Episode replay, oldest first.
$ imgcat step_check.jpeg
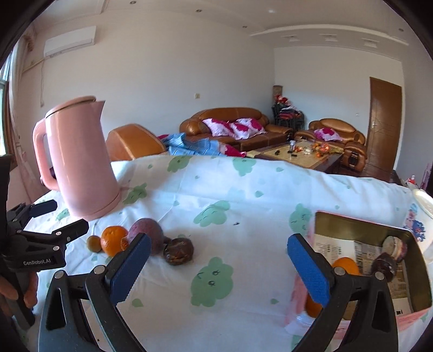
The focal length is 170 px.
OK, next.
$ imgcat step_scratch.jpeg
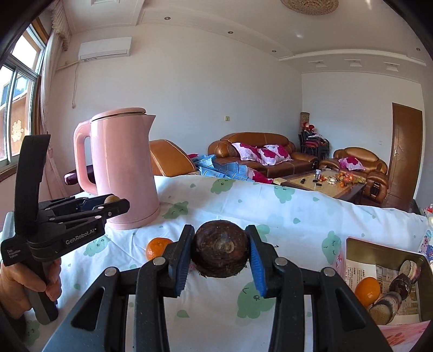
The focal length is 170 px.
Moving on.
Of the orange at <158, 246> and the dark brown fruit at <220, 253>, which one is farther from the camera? The more distant is the orange.
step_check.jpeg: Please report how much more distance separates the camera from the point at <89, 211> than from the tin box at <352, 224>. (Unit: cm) It's 7.6 centimeters deeper.
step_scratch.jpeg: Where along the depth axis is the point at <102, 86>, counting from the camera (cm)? Close to 157.2 centimeters.
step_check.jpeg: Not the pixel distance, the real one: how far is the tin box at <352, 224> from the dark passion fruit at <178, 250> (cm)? ~23.2 centimeters
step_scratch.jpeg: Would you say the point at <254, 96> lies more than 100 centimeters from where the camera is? Yes.
